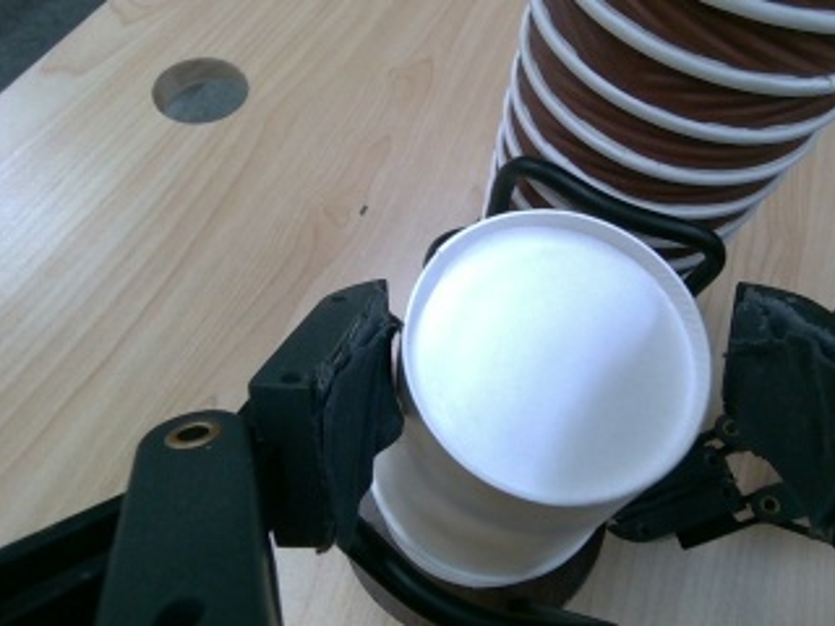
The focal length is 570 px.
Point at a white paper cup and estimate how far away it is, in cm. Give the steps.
Position in the image: (554, 369)
Edge pixels: (401, 376), (696, 434)
Size in the image = √((696 − 401)² + (434 − 376)²) = 301 px
Physical size ≈ 4.8 cm
Distance from the camera = focal length × physical size / size in the image = 570 × 4.8 / 301 = 9.1 cm
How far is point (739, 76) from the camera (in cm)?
11.5
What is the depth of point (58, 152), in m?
0.282
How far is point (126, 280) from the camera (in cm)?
25.6
